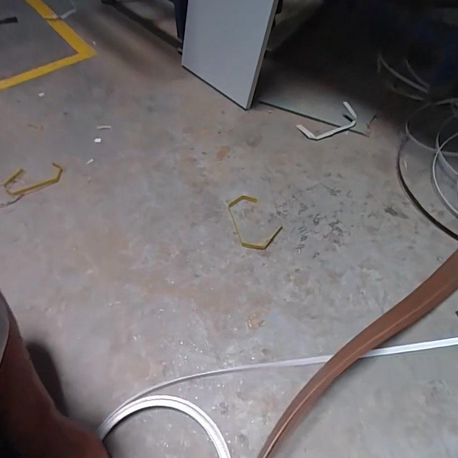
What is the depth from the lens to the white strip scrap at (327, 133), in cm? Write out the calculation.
Edge pixels: (304, 135), (354, 111)
Physical size across the view ~ 14.7 cm
Size in pixels = sqrt((354 - 304)**2 + (135 - 111)**2) = 55 px
Focal length ~ 330 px
Depth = focal length * physical size / size in pixels = 330 * 14.7 / 55 = 88.2 cm
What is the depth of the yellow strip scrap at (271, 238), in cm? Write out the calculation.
Edge pixels: (230, 201), (269, 244)
Physical size across the view ~ 12.6 cm
Size in pixels = sqrt((269 - 230)**2 + (244 - 201)**2) = 58 px
Depth = focal length * physical size / size in pixels = 330 * 12.6 / 58 = 71.7 cm
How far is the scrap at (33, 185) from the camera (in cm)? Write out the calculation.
Edge pixels: (4, 189), (62, 166)
Physical size across the view ~ 15.9 cm
Size in pixels = sqrt((62 - 4)**2 + (189 - 166)**2) = 62 px
Depth = focal length * physical size / size in pixels = 330 * 15.9 / 62 = 84.6 cm
